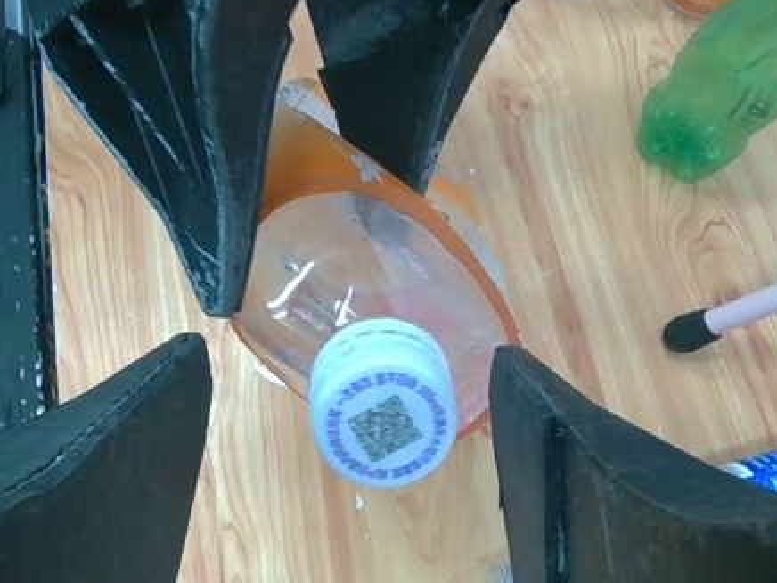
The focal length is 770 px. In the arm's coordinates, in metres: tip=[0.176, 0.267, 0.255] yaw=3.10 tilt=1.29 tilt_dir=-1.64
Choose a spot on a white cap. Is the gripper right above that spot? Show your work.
White cap: pixel (382, 398)
Going straight down, the gripper lands at: (346, 357)
Error right in the image ≈ 0.007 m
Error up in the image ≈ -0.008 m
Image right, in the arm's axes = (cos(yaw), sin(yaw)) = (cos(3.10), sin(3.10)) = (-0.999, 0.042)
Image up, in the arm's axes = (-sin(yaw), cos(yaw)) = (-0.042, -0.999)
Move = error right · image right + error up · image up = 0.007 · (-0.999, 0.042) + (-0.008) · (-0.042, -0.999) = (-0.007, 0.008) m
New position = tip + move = (0.176, 0.267) + (-0.007, 0.008) = (0.169, 0.275) m
Length of the move = √((-0.007)² + 0.008²) = 0.011 m
Lined up (within 0.02 m)? 0.011 < 0.02, so yes
